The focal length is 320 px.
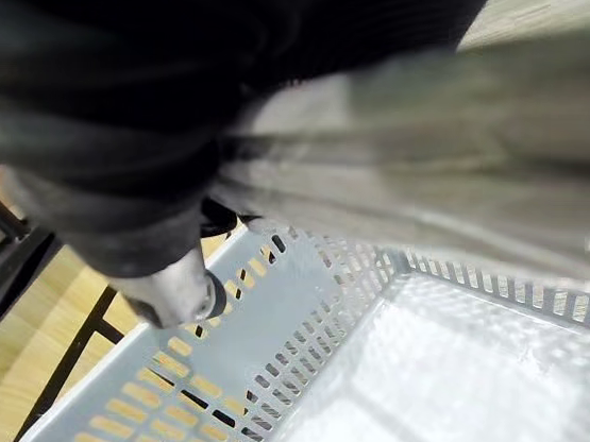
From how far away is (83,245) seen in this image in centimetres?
7.2

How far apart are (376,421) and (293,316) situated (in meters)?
0.113

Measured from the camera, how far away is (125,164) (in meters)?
0.058

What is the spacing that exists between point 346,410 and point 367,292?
0.359ft

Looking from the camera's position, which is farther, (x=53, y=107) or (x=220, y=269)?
(x=220, y=269)

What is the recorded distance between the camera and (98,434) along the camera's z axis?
7.17 inches

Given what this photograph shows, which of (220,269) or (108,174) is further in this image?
(220,269)

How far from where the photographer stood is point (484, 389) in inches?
9.96

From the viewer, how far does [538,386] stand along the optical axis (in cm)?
24.2

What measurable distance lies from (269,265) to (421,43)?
18.9cm

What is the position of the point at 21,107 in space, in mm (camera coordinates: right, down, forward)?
(-46, -19, 52)

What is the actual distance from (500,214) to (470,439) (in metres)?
0.265

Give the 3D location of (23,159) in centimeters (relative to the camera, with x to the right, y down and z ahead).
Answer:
(-5.0, -1.1, 5.6)

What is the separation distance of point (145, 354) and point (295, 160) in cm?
19.1

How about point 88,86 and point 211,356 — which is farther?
point 211,356

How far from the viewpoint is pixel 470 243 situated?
59 millimetres

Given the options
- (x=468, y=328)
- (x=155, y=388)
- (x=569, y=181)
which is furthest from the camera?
(x=468, y=328)

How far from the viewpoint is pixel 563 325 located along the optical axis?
0.873 ft

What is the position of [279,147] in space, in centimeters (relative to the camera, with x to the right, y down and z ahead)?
(-0.3, -1.4, 6.3)

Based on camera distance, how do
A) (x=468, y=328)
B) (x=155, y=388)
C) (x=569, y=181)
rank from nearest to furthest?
(x=569, y=181)
(x=155, y=388)
(x=468, y=328)

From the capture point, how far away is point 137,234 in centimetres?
7.0

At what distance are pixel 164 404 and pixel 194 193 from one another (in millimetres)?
203

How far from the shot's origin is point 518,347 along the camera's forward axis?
26.4 centimetres
